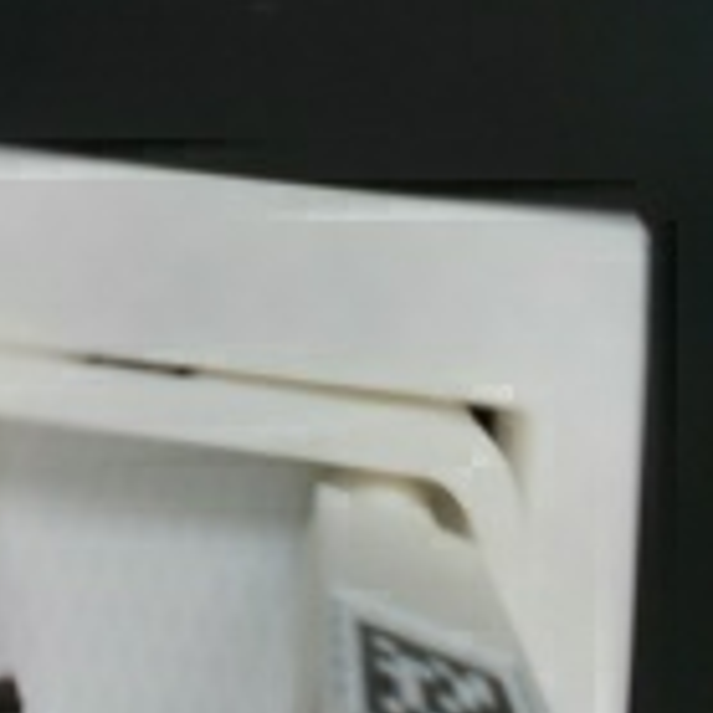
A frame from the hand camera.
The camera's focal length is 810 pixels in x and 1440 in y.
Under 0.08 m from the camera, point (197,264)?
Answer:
no
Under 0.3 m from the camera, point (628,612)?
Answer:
yes
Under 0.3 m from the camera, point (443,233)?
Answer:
yes
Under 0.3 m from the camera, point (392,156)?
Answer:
yes
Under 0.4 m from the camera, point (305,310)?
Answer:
yes
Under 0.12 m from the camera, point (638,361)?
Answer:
no
